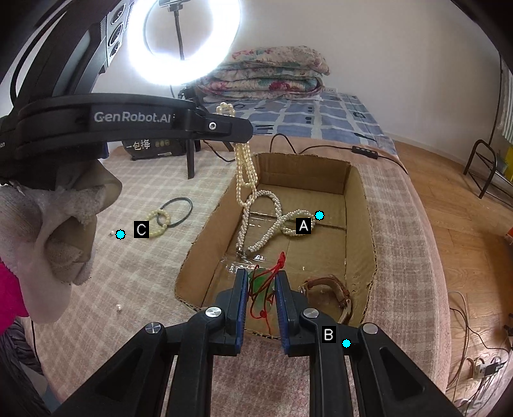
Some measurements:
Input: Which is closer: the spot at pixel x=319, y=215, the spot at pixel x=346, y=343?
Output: the spot at pixel x=346, y=343
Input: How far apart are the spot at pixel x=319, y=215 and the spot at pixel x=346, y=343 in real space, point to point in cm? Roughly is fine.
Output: 24 centimeters
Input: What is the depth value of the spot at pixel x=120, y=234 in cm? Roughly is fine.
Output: 31 centimeters
